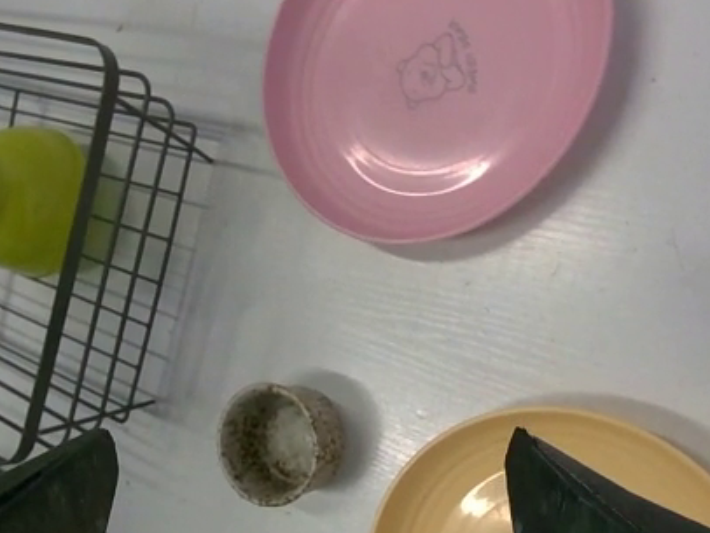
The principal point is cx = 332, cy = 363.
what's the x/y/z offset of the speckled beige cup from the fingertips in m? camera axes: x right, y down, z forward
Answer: [-0.027, 0.029, 0.287]
